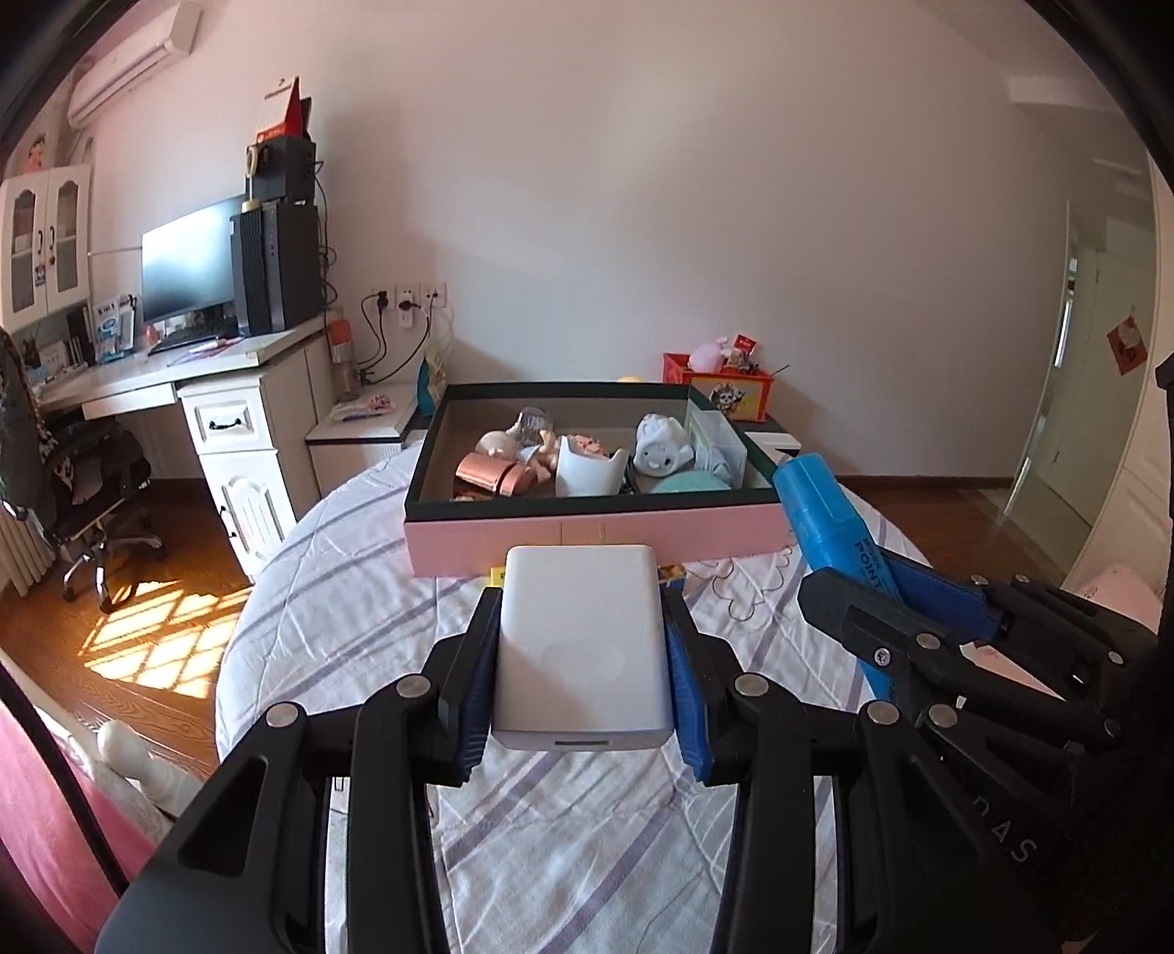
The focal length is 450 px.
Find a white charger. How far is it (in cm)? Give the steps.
Pixel: (580, 647)
Edge pixels: (498, 647), (665, 647)
Apparent span = 665 - 498 = 167 px
True span ~ 3.8 cm
Distance from the camera = focal length * true span / apparent span = 450 * 3.8 / 167 = 10.2 cm
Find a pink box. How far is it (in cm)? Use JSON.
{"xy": [454, 538], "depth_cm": 28.4}
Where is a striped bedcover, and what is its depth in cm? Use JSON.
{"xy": [560, 853], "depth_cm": 14.4}
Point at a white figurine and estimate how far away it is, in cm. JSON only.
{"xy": [662, 442], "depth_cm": 40.2}
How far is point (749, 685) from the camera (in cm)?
7.6
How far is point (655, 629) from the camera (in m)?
0.100
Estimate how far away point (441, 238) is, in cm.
123.0
